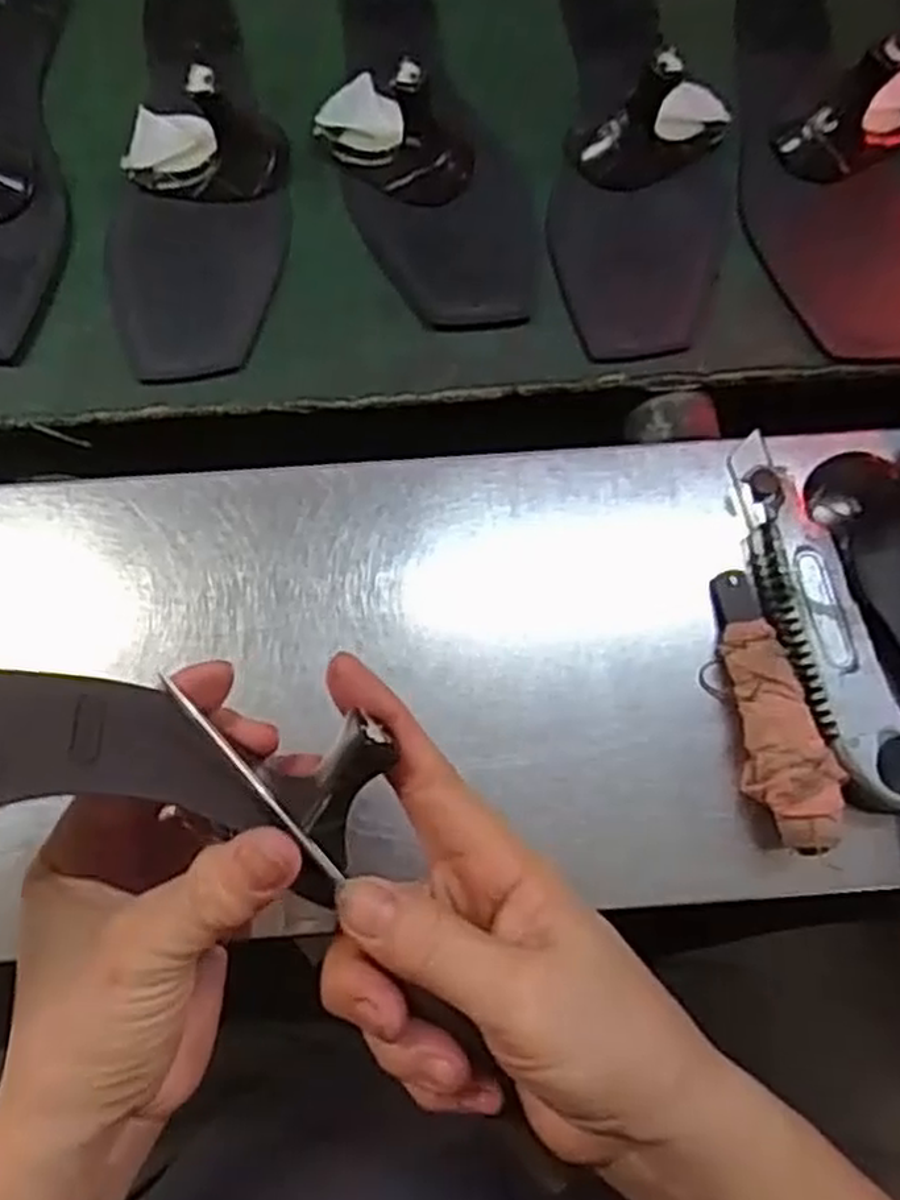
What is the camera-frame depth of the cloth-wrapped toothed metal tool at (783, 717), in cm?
37.1
